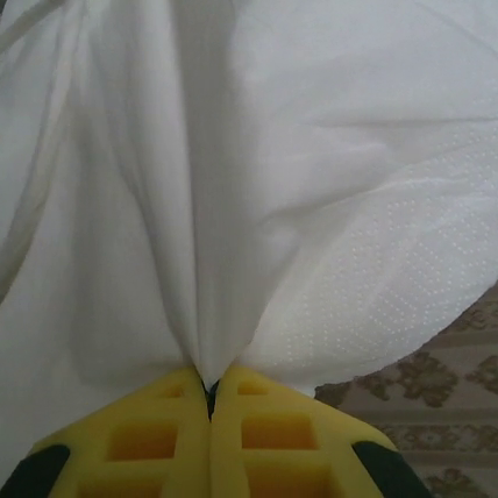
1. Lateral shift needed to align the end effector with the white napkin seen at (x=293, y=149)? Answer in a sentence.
The left/right gap between the gripper fingers and the white napkin seen at (x=293, y=149) measures 1.9 centimetres to the right.
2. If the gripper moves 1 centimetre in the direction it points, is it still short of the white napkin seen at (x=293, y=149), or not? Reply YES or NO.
YES
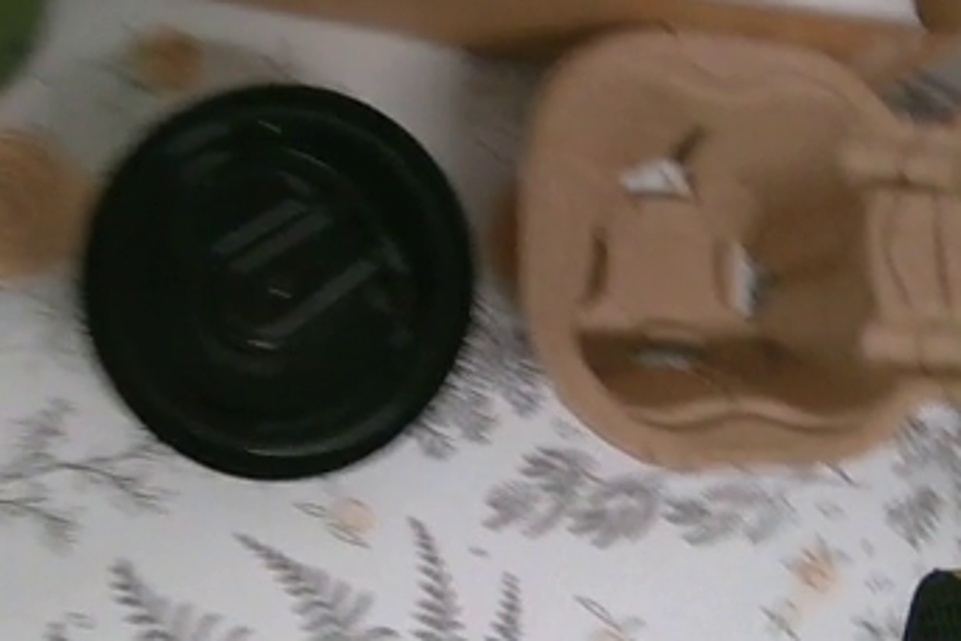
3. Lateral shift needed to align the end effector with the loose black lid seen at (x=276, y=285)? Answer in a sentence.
The left/right gap between the gripper fingers and the loose black lid seen at (x=276, y=285) measures 1.9 centimetres to the left.
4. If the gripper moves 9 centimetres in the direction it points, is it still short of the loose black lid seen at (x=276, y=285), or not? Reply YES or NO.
YES
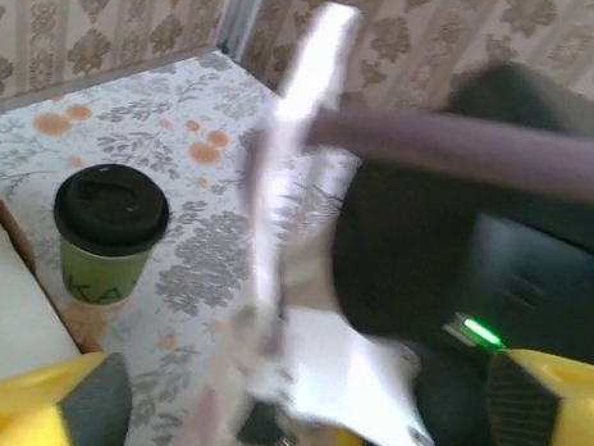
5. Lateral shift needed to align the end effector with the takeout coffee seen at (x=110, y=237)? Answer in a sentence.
The left/right gap between the gripper fingers and the takeout coffee seen at (x=110, y=237) measures 14.4 centimetres to the left.
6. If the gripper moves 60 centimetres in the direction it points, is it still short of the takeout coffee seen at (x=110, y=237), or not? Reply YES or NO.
NO
